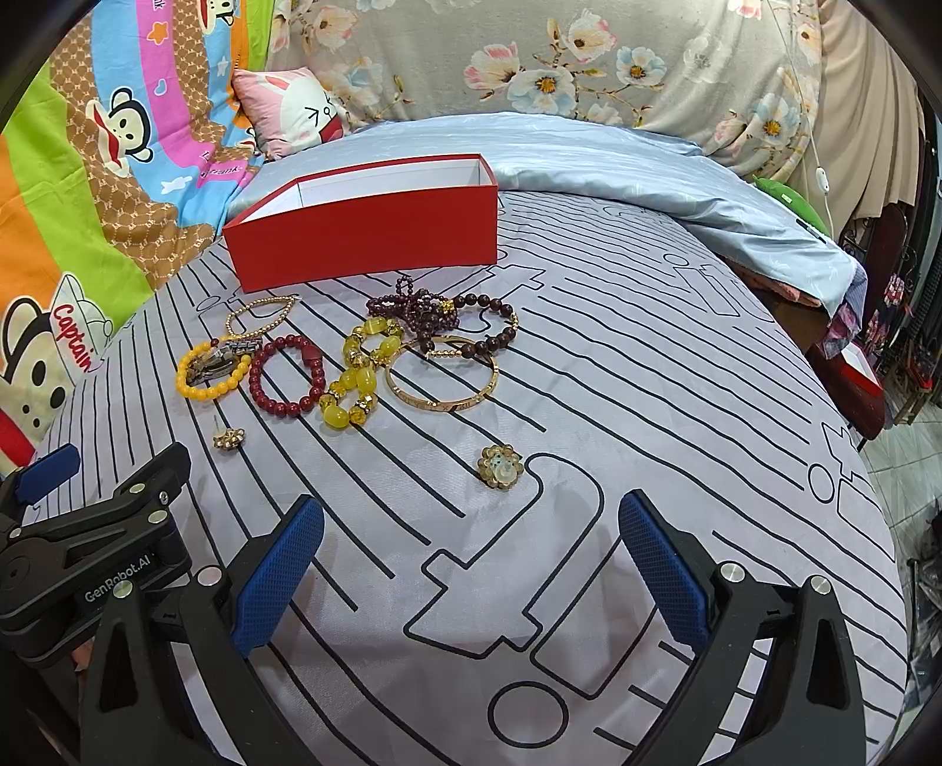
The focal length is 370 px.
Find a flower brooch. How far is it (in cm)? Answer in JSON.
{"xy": [501, 466], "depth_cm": 14.5}
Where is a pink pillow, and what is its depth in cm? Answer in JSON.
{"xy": [295, 114], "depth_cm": 70.6}
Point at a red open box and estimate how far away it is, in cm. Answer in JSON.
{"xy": [365, 235], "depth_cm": 24.8}
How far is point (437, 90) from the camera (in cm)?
87.1
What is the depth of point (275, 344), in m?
0.213
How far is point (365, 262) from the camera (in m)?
0.265
